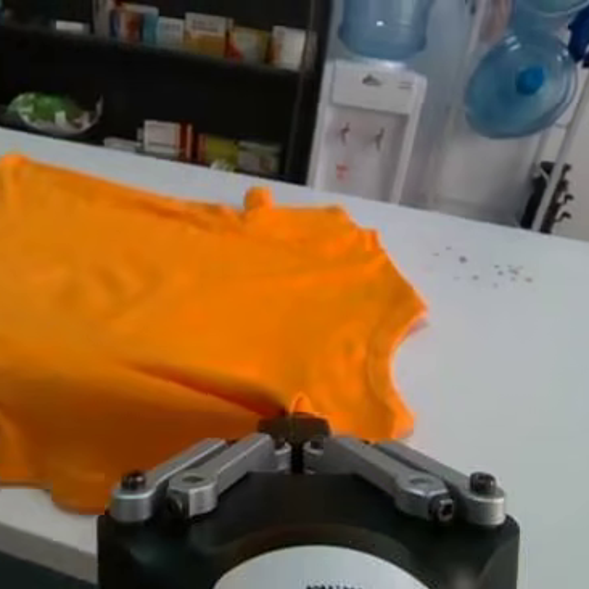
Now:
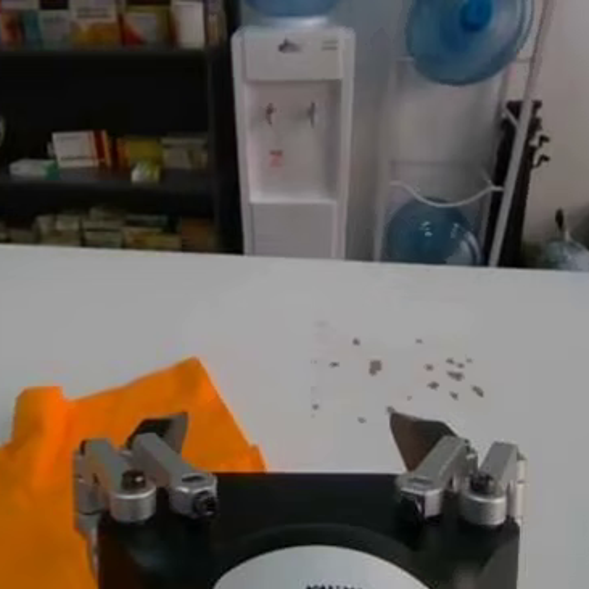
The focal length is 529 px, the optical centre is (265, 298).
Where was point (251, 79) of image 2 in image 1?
[335, 102]
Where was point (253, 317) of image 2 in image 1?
[376, 227]
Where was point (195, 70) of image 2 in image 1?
[287, 87]
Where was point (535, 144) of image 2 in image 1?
[560, 201]
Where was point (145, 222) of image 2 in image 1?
hidden
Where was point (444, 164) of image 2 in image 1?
[479, 207]
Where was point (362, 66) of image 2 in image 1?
[425, 110]
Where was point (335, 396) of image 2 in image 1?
[436, 267]
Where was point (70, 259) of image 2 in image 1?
[239, 180]
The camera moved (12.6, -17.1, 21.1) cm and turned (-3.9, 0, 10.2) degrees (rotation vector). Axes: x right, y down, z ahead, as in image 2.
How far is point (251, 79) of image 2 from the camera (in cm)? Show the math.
In image 1: (335, 102)
Lens distortion: small
Corrected for the turn = (335, 102) rotated by (3.9, 0, -10.2) degrees = (297, 50)
Shift in x = 297 − 251 = 46 px
Pixels from centre = 297 − 265 = 32 px
Depth = (focal length × move right − pixels from centre × move ahead) ÷ shift = (529 × 12.6 − 32 × 21.1) ÷ 46 = (6665.4 − 675.2) ÷ 46 = 5990.2 ÷ 46 = 130.2 cm
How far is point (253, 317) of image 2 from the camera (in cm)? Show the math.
In image 1: (376, 227)
Lens distortion: small
Corrected for the turn = (376, 227) rotated by (3.9, 0, -10.2) degrees = (360, 171)
Shift in y = 171 − 317 = -146 px
Pixels from centre = 171 − 298 = -127 px
Depth = (focal length × move down − pixels from centre × move ahead) ÷ shift = (529 × (-17.1) − (-127) × 21.1) ÷ (-146) = (-9045.9 − (-2679.7)) ÷ (-146) = -6366.2 ÷ (-146) = 43.6 cm
